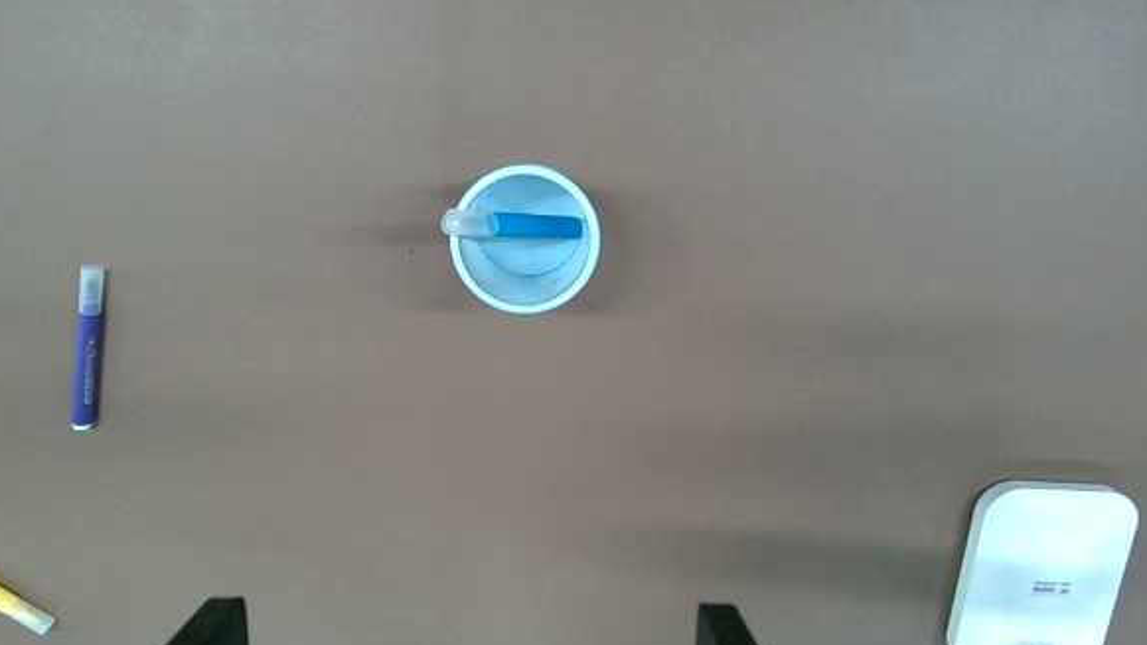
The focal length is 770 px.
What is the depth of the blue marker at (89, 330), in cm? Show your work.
True size ≈ 12.8 cm
Edges: (84, 429), (93, 268)
Apparent size = sqrt((93 - 84)^2 + (429 - 268)^2) = 161 px
Distance from the camera = focal length * true size / apparent size = 770 * 12.8 / 161 = 61.2 cm
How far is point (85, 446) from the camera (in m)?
0.61
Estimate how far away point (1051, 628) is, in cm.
60.8
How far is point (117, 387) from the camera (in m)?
0.60
